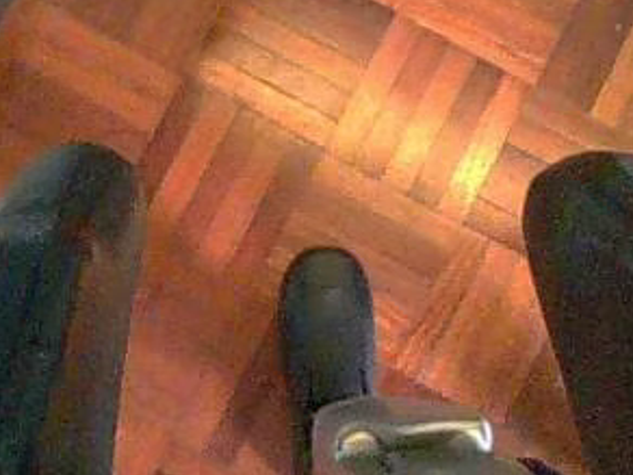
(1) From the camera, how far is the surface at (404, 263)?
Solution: about 68.4 centimeters
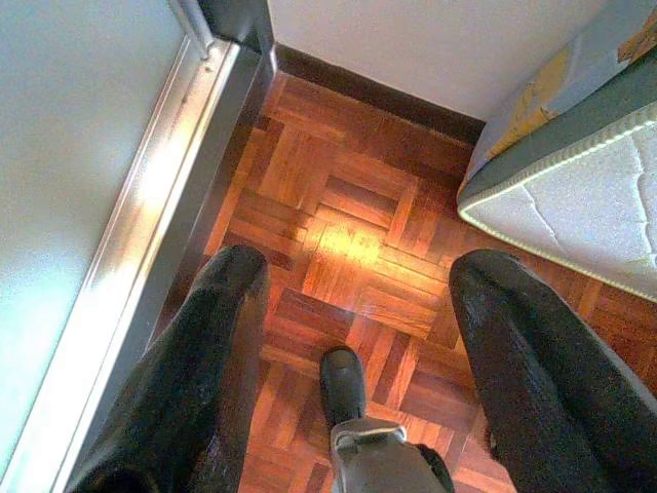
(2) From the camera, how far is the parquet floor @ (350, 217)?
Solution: about 69.2 centimeters
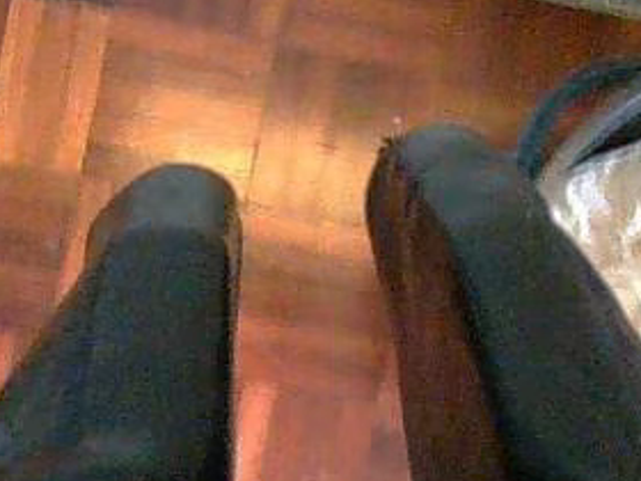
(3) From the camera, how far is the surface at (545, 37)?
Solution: about 68.5 centimeters
